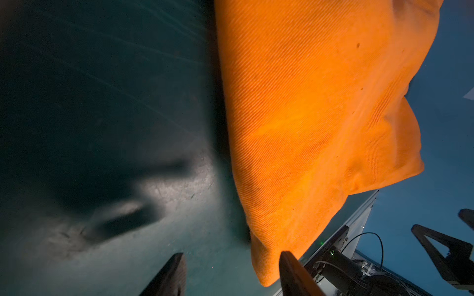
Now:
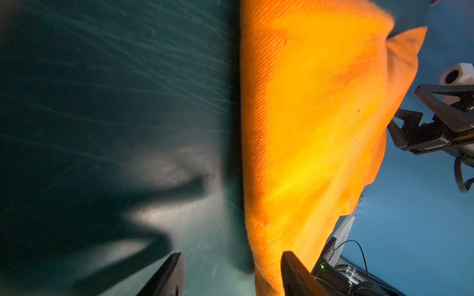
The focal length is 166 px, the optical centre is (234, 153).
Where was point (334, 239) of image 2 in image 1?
[346, 228]
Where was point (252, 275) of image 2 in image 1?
[249, 246]
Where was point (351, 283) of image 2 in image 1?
[363, 273]
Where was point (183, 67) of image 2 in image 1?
out of view
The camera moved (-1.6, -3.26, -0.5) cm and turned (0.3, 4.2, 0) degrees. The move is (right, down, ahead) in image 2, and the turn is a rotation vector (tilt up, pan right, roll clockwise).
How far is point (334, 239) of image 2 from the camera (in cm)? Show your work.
Same point in image 1: (346, 228)
Lens distortion: small, but non-square pixels can throw off triangulation
Estimated depth: about 42.7 cm
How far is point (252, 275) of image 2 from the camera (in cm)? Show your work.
Same point in image 1: (249, 246)
Lens distortion: small, but non-square pixels can throw off triangulation
Estimated depth: about 18.5 cm
